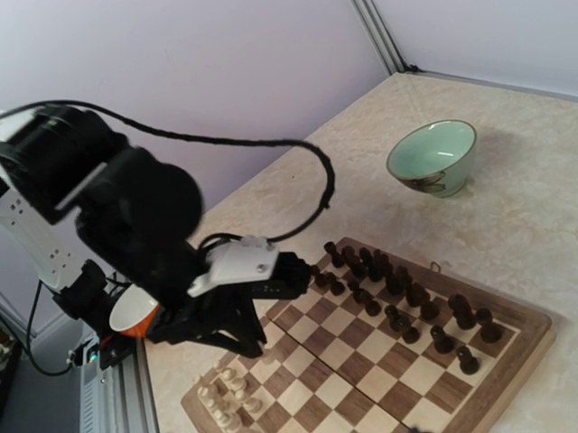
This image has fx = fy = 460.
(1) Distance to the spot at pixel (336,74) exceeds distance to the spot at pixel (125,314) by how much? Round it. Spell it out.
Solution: Twenty-nine centimetres
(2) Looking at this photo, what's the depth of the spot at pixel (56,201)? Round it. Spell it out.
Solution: Thirty-two centimetres
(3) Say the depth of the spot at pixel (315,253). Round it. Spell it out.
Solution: Sixty-three centimetres
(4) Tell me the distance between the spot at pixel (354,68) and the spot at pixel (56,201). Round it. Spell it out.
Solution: Eighty-two centimetres
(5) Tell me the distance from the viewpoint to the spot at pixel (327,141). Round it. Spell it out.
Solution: Eighty-nine centimetres
